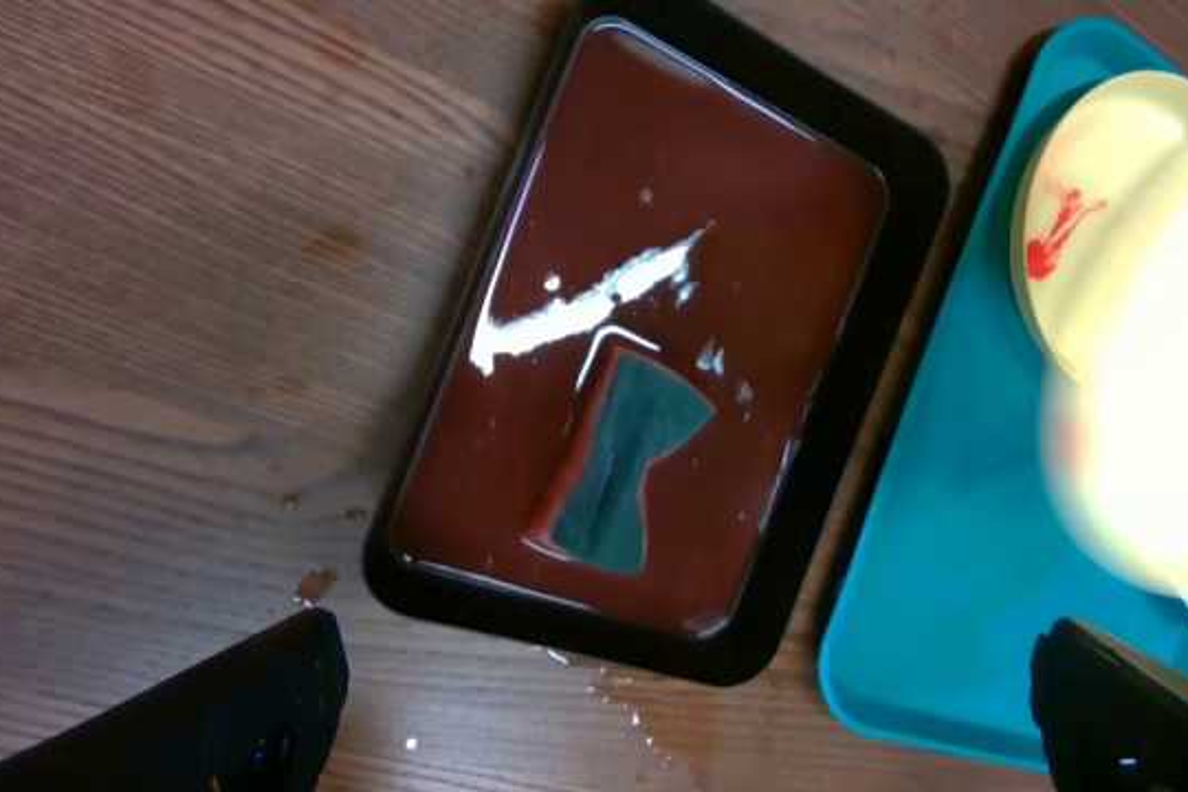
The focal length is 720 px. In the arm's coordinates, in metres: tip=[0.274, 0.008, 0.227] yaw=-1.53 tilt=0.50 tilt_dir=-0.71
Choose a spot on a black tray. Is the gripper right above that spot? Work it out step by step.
Black tray: pixel (720, 658)
Where the gripper would land: (503, 421)
Offset right in the picture: about 0.099 m
Offset up in the picture: about -0.119 m
Picture right, in the arm's axes = (cos(yaw), sin(yaw)) = (cos(-1.53), sin(-1.53)) = (0.041, -0.999)
Picture up, in the arm's axes = (-sin(yaw), cos(yaw)) = (0.999, 0.041)
Move = offset right * picture right + offset up * picture up = 0.099 * (0.041, -0.999) + (-0.119) * (0.999, 0.041) = (-0.115, -0.104) m
Goal = tip + move = (0.274, 0.008) + (-0.115, -0.104) = (0.159, -0.096) m
Length of the move = sqrt((-0.115)^2 + (-0.104)^2) = 0.155 m
Lined up (within 0.02 m)? 0.155 >= 0.02, so no
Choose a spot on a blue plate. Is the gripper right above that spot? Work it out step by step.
Blue plate: pixel (969, 573)
Where the gripper would land: (503, 421)
Offset right in the picture: about 0.261 m
Offset up in the picture: about -0.099 m
Picture right, in the arm's axes = (cos(yaw), sin(yaw)) = (cos(-1.53), sin(-1.53)) = (0.041, -0.999)
Picture up, in the arm's axes = (-sin(yaw), cos(yaw)) = (0.999, 0.041)
Move = offset right * picture right + offset up * picture up = 0.261 * (0.041, -0.999) + (-0.099) * (0.999, 0.041) = (-0.088, -0.265) m
Goal = tip + move = (0.274, 0.008) + (-0.088, -0.265) = (0.186, -0.257) m
Length of the move = sqrt((-0.088)^2 + (-0.265)^2) = 0.279 m
Lined up (within 0.02 m)? 0.279 >= 0.02, so no
